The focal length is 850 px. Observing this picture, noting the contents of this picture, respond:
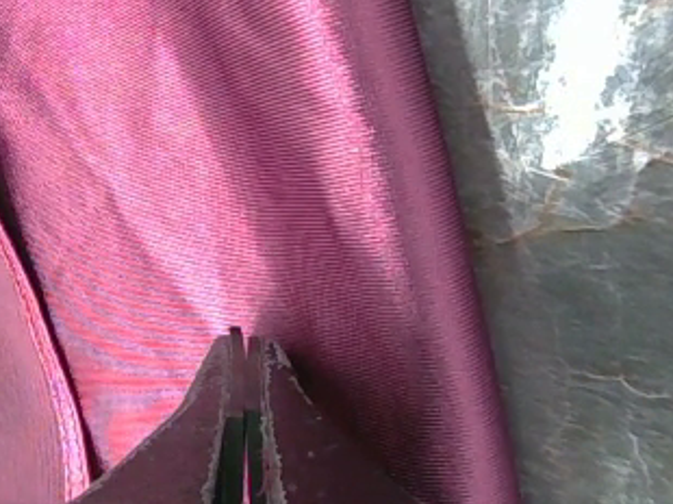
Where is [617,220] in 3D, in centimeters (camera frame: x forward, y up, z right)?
(10.8, 0.4, 3.5)

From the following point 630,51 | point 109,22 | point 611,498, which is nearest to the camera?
point 630,51

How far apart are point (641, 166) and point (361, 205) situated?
0.038 m

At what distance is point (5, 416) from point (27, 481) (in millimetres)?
20

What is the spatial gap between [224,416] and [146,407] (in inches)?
3.29

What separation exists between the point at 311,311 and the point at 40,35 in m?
0.076

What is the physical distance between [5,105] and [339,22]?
0.299 ft

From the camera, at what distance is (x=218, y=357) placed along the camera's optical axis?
0.133 metres

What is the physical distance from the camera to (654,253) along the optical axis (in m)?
0.107

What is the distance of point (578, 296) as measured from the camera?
11.5cm

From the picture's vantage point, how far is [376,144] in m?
0.119

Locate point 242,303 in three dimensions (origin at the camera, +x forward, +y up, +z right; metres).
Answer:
(0.150, -0.009, -0.017)

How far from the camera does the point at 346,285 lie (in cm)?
13.1

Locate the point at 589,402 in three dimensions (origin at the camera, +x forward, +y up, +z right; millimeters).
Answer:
(120, -21, 34)

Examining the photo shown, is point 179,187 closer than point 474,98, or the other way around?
point 474,98

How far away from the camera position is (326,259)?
0.132 meters

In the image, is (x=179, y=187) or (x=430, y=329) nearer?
(x=430, y=329)

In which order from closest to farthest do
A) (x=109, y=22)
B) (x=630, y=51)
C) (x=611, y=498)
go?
(x=630, y=51) < (x=611, y=498) < (x=109, y=22)

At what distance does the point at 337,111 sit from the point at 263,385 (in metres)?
0.040

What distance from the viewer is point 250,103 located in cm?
13.1

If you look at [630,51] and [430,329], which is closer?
[630,51]

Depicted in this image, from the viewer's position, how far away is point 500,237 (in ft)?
0.390

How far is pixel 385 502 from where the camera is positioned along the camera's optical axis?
0.267 ft
